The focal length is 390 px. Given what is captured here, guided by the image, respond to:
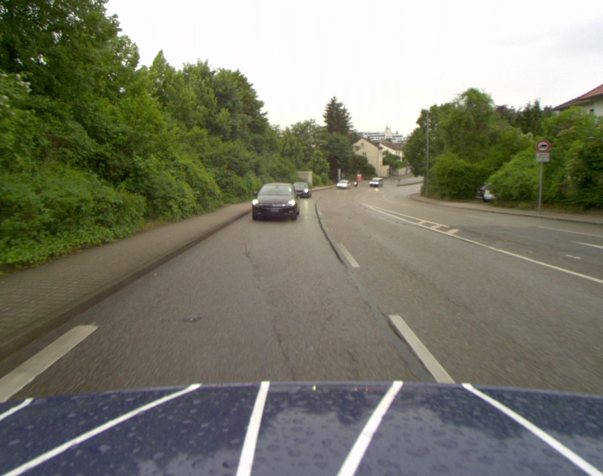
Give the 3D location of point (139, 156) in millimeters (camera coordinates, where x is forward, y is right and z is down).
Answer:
(13070, -5772, -2839)

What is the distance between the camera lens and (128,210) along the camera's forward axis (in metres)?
9.51

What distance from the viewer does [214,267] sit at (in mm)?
7470

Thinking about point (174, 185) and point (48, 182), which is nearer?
point (48, 182)

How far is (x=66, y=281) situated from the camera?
5.81m

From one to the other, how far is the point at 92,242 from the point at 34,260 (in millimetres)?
1697

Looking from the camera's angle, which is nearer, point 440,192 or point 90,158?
point 90,158

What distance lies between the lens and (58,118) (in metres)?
10.3

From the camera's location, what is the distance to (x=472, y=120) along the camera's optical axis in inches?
1483

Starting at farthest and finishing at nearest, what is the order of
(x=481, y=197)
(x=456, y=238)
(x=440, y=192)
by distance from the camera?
(x=440, y=192)
(x=481, y=197)
(x=456, y=238)

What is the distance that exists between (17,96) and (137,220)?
177 inches

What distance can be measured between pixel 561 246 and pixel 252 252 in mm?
7963

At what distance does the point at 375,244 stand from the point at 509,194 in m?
18.5

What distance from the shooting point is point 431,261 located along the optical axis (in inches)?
333

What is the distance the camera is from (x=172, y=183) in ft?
42.3

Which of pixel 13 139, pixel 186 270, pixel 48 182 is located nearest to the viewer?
pixel 186 270

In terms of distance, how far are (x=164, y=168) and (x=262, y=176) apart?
2038 cm

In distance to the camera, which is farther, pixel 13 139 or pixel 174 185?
pixel 174 185

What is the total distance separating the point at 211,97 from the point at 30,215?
30677 millimetres

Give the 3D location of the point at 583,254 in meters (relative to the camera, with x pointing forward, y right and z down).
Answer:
(9.69, 6.30, 0.29)

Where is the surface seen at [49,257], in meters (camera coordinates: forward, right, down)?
(6.55, -4.42, 0.34)

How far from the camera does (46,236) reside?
278 inches

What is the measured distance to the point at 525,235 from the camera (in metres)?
13.2
